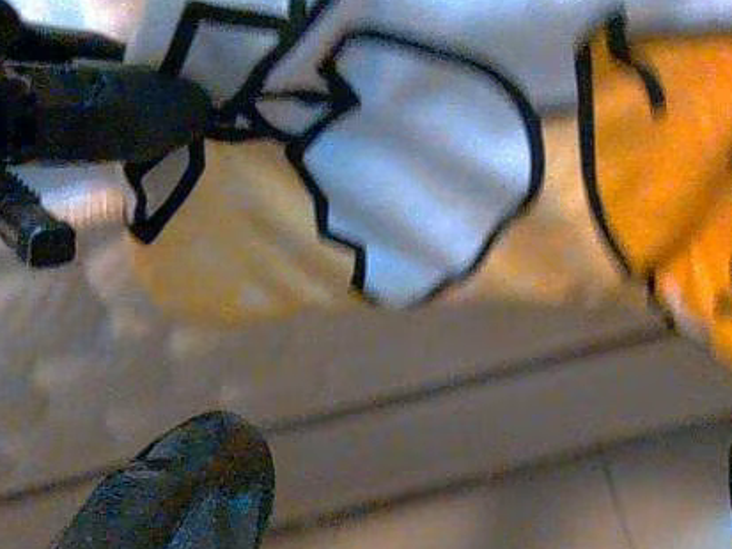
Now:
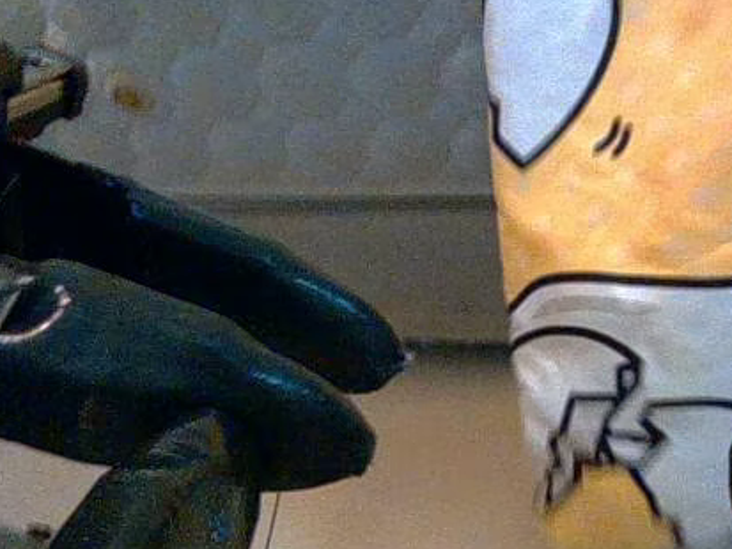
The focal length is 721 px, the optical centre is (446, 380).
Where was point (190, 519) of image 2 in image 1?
on the gripper
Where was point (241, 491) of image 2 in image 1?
on the gripper
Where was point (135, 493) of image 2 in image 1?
on the gripper
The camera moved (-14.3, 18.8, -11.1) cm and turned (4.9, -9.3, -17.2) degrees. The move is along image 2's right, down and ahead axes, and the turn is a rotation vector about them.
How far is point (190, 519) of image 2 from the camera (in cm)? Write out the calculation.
In image 1: it moves with the camera, so can't triangulate
Depth ≈ 7.6 cm
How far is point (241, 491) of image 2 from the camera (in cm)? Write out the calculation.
In image 1: it moves with the camera, so can't triangulate
Depth ≈ 9.0 cm
